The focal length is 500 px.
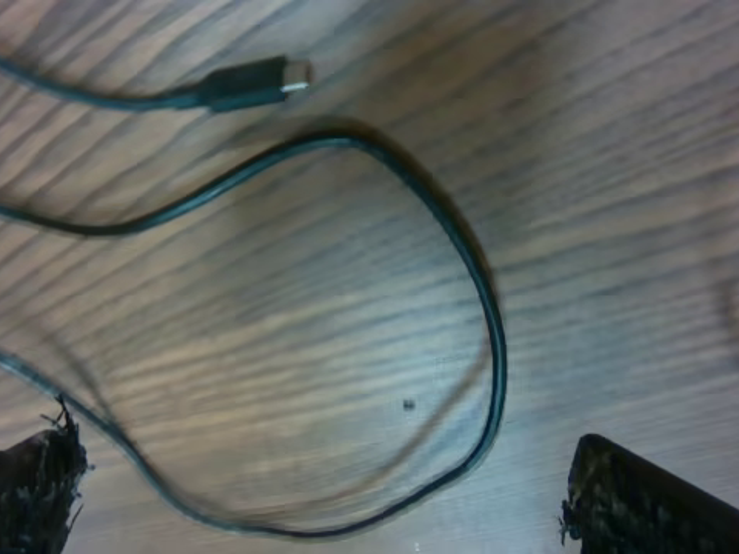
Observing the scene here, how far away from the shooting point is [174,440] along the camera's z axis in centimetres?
21.8

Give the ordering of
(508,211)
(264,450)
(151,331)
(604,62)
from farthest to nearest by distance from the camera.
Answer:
(264,450)
(151,331)
(508,211)
(604,62)

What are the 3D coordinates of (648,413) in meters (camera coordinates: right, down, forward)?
(0.102, 0.050, 0.190)

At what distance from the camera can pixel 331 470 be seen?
0.219 meters

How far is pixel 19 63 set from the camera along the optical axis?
0.142 metres

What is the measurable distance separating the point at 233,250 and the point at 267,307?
2.5 centimetres

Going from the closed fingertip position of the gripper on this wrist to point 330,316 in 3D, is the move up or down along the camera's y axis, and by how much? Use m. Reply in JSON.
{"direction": "up", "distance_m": 0.020}

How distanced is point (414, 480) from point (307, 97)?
163 millimetres

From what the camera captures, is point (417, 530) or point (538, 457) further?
point (417, 530)

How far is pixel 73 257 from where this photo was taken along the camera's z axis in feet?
0.572

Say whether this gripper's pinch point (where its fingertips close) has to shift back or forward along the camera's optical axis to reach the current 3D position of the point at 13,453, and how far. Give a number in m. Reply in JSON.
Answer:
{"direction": "back", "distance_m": 0.021}

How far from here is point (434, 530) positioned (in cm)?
23.3

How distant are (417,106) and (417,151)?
1.3cm

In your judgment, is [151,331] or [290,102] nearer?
[290,102]

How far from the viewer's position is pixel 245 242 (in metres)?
0.167

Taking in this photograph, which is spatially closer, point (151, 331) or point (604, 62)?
point (604, 62)

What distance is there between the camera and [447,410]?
0.197 meters

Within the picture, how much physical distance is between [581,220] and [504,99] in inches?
1.76

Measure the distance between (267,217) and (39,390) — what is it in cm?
14.1

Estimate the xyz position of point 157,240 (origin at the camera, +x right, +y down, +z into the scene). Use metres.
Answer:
(-0.074, -0.013, 0.169)

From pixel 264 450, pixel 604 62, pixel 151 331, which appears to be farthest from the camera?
pixel 264 450

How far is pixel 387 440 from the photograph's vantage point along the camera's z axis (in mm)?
207

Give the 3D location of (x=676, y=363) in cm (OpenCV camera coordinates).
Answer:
(10.5, 3.0, 17.9)

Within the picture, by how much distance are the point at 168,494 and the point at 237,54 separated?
0.678ft

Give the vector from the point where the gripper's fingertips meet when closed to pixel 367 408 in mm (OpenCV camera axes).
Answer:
(7, 18, 105)

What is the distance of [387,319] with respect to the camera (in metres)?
0.178

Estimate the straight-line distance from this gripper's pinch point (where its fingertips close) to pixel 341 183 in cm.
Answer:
8.7
